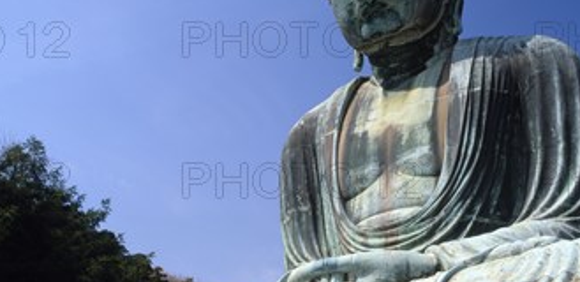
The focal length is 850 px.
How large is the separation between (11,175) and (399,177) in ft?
53.1

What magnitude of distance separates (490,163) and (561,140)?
53cm

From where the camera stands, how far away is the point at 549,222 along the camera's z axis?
5397 mm

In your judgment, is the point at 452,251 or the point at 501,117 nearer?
the point at 452,251

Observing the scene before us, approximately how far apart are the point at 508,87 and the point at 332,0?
181 cm

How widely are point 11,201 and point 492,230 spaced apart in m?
16.2

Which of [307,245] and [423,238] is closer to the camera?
[423,238]

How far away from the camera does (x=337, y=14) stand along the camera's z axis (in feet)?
23.9

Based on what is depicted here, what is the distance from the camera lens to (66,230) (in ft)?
68.0

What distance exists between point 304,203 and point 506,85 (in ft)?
6.44

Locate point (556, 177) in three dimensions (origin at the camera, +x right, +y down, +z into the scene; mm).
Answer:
(1876, 255, 5877)

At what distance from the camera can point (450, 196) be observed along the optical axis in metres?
5.97

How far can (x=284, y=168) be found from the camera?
7.46 m

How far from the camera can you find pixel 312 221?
7.12 meters

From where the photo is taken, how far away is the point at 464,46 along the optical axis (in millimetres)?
6908

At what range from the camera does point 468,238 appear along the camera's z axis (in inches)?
213

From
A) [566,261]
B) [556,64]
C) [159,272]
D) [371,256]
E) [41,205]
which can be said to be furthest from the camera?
[159,272]

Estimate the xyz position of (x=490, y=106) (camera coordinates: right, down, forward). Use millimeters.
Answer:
(1515, -259, 6315)

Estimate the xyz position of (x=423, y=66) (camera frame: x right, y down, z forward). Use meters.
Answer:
(1.14, -0.64, 7.17)

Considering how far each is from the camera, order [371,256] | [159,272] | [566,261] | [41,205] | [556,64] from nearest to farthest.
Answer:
1. [566,261]
2. [371,256]
3. [556,64]
4. [41,205]
5. [159,272]

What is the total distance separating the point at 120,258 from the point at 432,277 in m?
18.3

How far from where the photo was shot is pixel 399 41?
7.11m
